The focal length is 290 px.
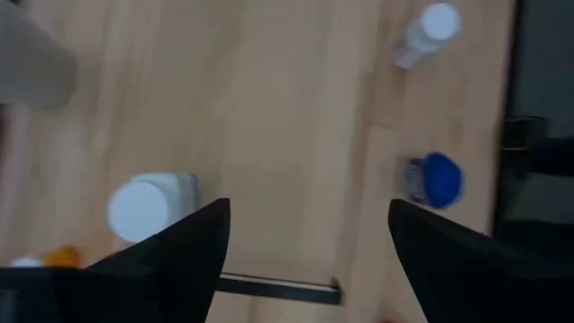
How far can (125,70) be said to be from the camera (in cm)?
41.2

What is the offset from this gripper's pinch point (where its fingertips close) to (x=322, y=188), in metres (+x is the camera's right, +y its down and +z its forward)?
(0.021, 0.004, 0.161)

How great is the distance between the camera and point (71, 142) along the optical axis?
15.92 inches

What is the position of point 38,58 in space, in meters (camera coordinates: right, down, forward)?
(-0.287, -0.121, 0.329)

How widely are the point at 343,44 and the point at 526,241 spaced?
41.1 centimetres

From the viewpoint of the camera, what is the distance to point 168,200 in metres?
0.185

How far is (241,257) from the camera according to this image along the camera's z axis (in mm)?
263

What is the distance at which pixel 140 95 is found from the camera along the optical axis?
412 millimetres

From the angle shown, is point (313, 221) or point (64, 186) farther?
point (64, 186)

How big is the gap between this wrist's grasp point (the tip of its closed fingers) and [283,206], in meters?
0.160

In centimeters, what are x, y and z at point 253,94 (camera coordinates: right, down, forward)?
(-3.3, -6.5, 27.0)

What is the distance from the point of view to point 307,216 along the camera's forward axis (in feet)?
0.882

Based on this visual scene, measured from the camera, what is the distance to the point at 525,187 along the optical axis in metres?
0.421

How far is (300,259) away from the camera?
0.267 m

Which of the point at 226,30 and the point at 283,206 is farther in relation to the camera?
the point at 226,30

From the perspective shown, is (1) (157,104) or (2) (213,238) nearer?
(2) (213,238)

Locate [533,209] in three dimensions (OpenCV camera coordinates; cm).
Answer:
(36.3, 6.7, 42.6)

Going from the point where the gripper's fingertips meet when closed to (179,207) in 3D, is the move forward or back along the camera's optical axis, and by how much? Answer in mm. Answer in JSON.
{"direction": "forward", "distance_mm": 90}

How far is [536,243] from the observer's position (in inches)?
16.87

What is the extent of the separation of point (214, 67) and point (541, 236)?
0.543m

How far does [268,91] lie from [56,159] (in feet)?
1.112

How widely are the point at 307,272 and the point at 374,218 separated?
19.2 cm

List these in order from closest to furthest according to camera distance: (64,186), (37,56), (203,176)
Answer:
(203,176)
(37,56)
(64,186)

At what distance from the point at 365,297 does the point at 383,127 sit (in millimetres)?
249

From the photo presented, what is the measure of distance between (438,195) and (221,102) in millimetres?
266

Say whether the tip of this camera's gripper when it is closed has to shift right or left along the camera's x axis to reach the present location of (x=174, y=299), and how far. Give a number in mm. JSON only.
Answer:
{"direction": "left", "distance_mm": 35}

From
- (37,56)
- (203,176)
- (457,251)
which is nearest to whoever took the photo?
(457,251)
